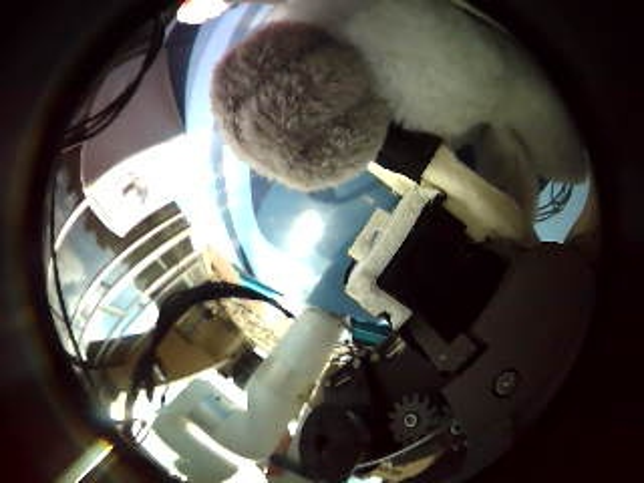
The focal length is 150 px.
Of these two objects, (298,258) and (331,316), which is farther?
(331,316)

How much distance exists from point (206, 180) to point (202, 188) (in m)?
0.03

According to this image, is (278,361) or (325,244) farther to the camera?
(278,361)

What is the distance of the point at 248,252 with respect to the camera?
20.4cm

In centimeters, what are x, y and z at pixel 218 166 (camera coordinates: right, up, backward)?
(-10.7, 7.5, -13.2)

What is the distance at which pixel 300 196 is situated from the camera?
0.350 ft

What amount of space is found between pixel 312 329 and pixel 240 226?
198 millimetres

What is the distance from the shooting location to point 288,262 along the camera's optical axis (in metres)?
0.17

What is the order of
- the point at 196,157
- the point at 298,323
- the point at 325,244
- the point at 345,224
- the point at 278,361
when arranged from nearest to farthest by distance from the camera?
the point at 345,224, the point at 325,244, the point at 196,157, the point at 278,361, the point at 298,323

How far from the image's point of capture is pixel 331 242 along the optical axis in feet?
0.39

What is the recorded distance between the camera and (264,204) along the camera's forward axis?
131mm

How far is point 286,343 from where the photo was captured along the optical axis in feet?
0.72

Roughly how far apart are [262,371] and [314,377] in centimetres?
8.5

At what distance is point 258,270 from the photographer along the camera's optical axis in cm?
22.2

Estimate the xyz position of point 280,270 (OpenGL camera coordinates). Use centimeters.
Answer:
(-5.0, -4.1, -18.6)

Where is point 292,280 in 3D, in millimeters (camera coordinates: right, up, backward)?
(-35, -54, -187)

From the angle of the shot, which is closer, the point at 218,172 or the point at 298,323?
the point at 218,172

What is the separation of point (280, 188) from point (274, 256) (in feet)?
0.29

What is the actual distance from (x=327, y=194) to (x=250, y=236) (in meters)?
0.12

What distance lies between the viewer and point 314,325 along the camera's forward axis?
0.792 ft

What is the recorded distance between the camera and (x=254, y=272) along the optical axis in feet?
0.78

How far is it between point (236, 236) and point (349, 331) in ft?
0.82

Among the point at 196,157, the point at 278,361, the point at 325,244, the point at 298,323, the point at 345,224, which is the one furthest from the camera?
the point at 298,323
